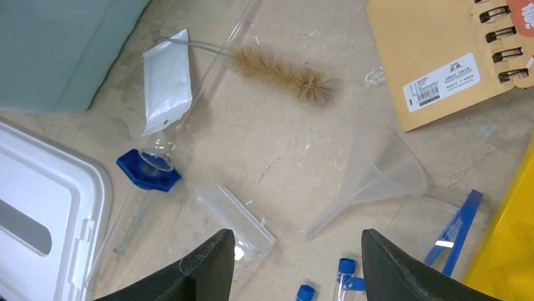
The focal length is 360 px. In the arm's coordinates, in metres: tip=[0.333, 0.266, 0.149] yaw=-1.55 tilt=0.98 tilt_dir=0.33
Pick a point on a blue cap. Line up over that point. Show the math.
Blue cap: pixel (305, 293)
Where the gripper would land: (375, 222)
Gap right in the picture ~ -0.054 m
Gap up in the picture ~ -0.057 m
Picture right, in the arm's axes = (cos(yaw), sin(yaw)) = (cos(-1.55), sin(-1.55)) = (0.021, -1.000)
Picture up, in the arm's axes = (-sin(yaw), cos(yaw)) = (1.000, 0.021)
Move = gap right * picture right + gap up * picture up = -0.054 * (0.021, -1.000) + (-0.057) * (1.000, 0.021) = (-0.058, 0.053) m
Target = tip + move = (0.333, 0.266) + (-0.058, 0.053) = (0.275, 0.319) m
Distance to move = sqrt((-0.058)**2 + 0.053**2) = 0.079 m
Lined up before the move (within 0.02 m)? 0.079 >= 0.02, so no
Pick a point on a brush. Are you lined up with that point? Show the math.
Brush: pixel (259, 66)
Where the gripper would land: (375, 222)
Gap right in the picture ~ -0.096 m
Gap up in the picture ~ 0.132 m
Picture right, in the arm's axes = (cos(yaw), sin(yaw)) = (cos(-1.55), sin(-1.55)) = (0.021, -1.000)
Picture up, in the arm's axes = (-sin(yaw), cos(yaw)) = (1.000, 0.021)
Move = gap right * picture right + gap up * picture up = -0.096 * (0.021, -1.000) + 0.132 * (1.000, 0.021) = (0.130, 0.099) m
Target = tip + move = (0.333, 0.266) + (0.130, 0.099) = (0.463, 0.365) m
Distance to move = sqrt(0.130**2 + 0.099**2) = 0.163 m
Lined up (within 0.02 m)? 0.163 >= 0.02, so no
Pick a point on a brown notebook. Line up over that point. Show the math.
Brown notebook: pixel (469, 45)
Where the gripper would land: (375, 222)
Gap right in the picture ~ 0.067 m
Gap up in the picture ~ 0.112 m
Picture right, in the arm's axes = (cos(yaw), sin(yaw)) = (cos(-1.55), sin(-1.55)) = (0.021, -1.000)
Picture up, in the arm's axes = (-sin(yaw), cos(yaw)) = (1.000, 0.021)
Move = gap right * picture right + gap up * picture up = 0.067 * (0.021, -1.000) + 0.112 * (1.000, 0.021) = (0.113, -0.065) m
Target = tip + move = (0.333, 0.266) + (0.113, -0.065) = (0.446, 0.201) m
Distance to move = sqrt(0.113**2 + (-0.065)**2) = 0.130 m
Lined up before the move (within 0.02 m)? 0.130 >= 0.02, so no
